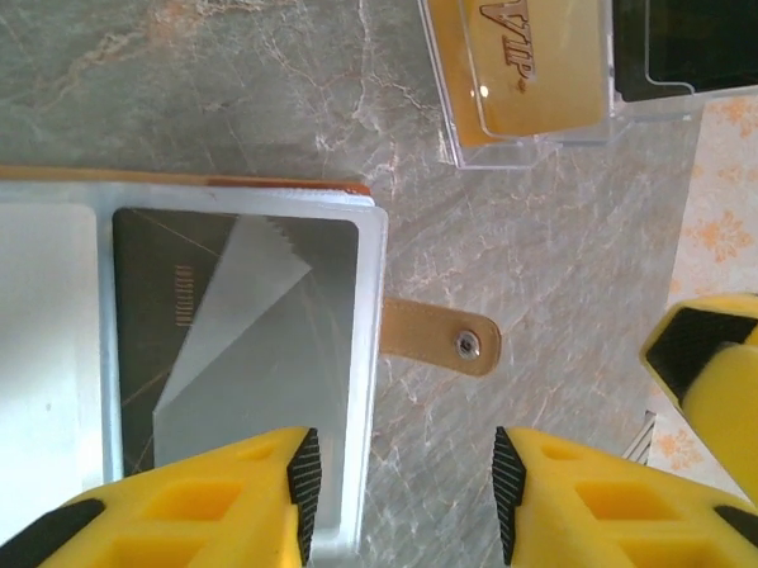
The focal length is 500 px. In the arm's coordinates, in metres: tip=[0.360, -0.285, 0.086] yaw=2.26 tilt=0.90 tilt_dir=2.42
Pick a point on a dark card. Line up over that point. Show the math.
Dark card: pixel (710, 10)
Where the gripper would land: (252, 367)
Error right in the picture ≈ 0.163 m
Error up in the picture ≈ 0.090 m
Picture right, in the arm's axes = (cos(yaw), sin(yaw)) = (cos(2.26), sin(2.26)) = (-0.636, 0.772)
Picture up, in the arm's axes = (-sin(yaw), cos(yaw)) = (-0.772, -0.636)
Move = error right * picture right + error up * picture up = 0.163 * (-0.636, 0.772) + 0.090 * (-0.772, -0.636) = (-0.173, 0.069) m
Target = tip + move = (0.360, -0.285) + (-0.173, 0.069) = (0.187, -0.216) m
Length of the move = sqrt((-0.173)^2 + 0.069^2) = 0.186 m
Lined up before the move (within 0.02 m)? 0.186 >= 0.02, so no
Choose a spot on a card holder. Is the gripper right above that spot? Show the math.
Card holder: pixel (242, 327)
Where the gripper would land: (252, 367)
Error right in the picture ≈ 0.000 m
Error up in the picture ≈ 0.009 m
Picture right, in the arm's axes = (cos(yaw), sin(yaw)) = (cos(2.26), sin(2.26)) = (-0.636, 0.772)
Picture up, in the arm's axes = (-sin(yaw), cos(yaw)) = (-0.772, -0.636)
Move = error right * picture right + error up * picture up = 0.000 * (-0.636, 0.772) + 0.009 * (-0.772, -0.636) = (-0.007, -0.006) m
Target = tip + move = (0.360, -0.285) + (-0.007, -0.006) = (0.353, -0.291) m
Length of the move = sqrt((-0.007)^2 + (-0.006)^2) = 0.009 m
Lined up (within 0.02 m)? 0.009 < 0.02, so yes
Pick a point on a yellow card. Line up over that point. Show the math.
Yellow card: pixel (538, 36)
Where the gripper would land: (252, 367)
Error right in the picture ≈ 0.118 m
Error up in the picture ≈ 0.082 m
Picture right, in the arm's axes = (cos(yaw), sin(yaw)) = (cos(2.26), sin(2.26)) = (-0.636, 0.772)
Picture up, in the arm's axes = (-sin(yaw), cos(yaw)) = (-0.772, -0.636)
Move = error right * picture right + error up * picture up = 0.118 * (-0.636, 0.772) + 0.082 * (-0.772, -0.636) = (-0.138, 0.039) m
Target = tip + move = (0.360, -0.285) + (-0.138, 0.039) = (0.222, -0.246) m
Length of the move = sqrt((-0.138)^2 + 0.039^2) = 0.143 m
Lined up before the move (within 0.02 m)? 0.143 >= 0.02, so no
